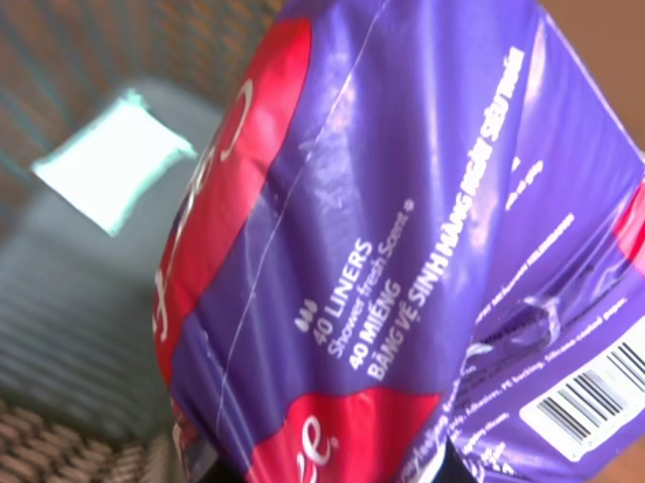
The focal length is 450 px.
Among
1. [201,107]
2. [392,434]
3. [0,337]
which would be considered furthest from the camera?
[201,107]

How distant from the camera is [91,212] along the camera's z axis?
0.460 m

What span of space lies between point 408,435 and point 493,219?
35 mm

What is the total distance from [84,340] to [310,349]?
433 mm

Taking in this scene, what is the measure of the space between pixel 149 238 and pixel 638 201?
1.498ft

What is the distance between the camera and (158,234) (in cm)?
47.1

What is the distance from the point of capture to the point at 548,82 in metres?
0.072

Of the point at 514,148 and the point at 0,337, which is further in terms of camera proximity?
the point at 0,337

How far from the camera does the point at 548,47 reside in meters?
0.072

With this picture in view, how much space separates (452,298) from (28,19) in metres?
0.411

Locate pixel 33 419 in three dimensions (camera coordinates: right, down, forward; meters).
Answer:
(-0.248, 0.153, 0.379)

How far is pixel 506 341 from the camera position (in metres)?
0.082

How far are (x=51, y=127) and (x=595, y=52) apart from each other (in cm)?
62.9

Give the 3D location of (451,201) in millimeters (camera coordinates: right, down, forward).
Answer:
(19, -6, 67)

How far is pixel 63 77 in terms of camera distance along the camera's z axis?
400 mm

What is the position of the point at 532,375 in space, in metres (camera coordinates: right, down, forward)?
(0.039, 0.025, 0.083)

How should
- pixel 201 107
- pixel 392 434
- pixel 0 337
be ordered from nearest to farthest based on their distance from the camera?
pixel 392 434
pixel 0 337
pixel 201 107

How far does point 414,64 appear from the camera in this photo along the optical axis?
69 millimetres

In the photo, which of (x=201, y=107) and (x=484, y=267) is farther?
(x=201, y=107)

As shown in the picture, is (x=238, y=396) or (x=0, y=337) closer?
(x=238, y=396)

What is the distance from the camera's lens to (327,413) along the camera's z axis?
6.9 cm

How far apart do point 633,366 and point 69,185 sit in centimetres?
49.5

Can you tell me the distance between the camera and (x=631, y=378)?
0.085m
